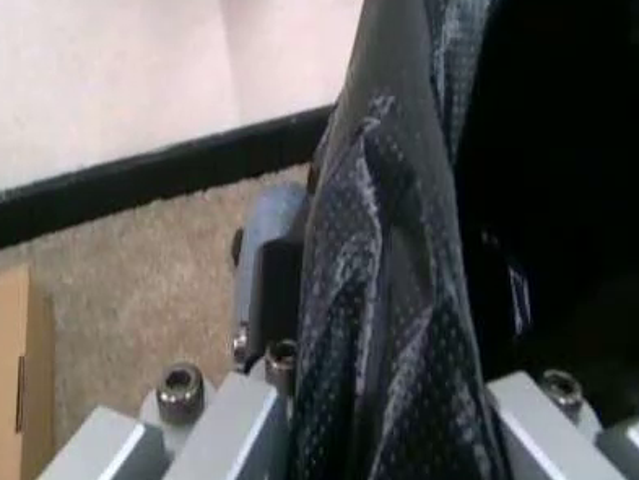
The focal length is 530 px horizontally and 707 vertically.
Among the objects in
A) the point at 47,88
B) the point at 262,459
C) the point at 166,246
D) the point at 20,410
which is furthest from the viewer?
the point at 166,246

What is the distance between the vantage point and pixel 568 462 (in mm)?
74

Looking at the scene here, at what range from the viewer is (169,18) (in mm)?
446

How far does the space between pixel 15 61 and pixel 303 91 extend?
0.873ft

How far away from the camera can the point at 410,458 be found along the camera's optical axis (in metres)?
0.079

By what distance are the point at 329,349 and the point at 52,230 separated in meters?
0.519

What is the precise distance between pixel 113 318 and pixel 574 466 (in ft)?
1.543

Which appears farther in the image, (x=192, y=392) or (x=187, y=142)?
(x=187, y=142)

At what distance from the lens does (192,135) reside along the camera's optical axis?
0.527m

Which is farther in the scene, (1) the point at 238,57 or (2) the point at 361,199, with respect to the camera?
(1) the point at 238,57

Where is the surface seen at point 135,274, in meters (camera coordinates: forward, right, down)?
(0.509, -0.181, 0.025)

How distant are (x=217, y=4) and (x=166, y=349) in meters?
0.235

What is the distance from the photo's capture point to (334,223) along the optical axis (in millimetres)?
91

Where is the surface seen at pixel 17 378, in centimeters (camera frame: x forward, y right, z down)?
(38.7, -23.1, 7.9)

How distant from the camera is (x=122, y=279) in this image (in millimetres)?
506

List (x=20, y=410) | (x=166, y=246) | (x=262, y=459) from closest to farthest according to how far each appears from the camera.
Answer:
1. (x=262, y=459)
2. (x=20, y=410)
3. (x=166, y=246)

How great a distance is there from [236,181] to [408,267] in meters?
0.500

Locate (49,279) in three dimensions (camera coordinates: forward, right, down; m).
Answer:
(0.502, -0.266, 0.029)

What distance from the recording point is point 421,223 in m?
0.084

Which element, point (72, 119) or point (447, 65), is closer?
point (447, 65)

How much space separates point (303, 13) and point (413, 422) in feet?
1.472

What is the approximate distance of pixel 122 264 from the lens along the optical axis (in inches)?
20.25

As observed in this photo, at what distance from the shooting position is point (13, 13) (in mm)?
398
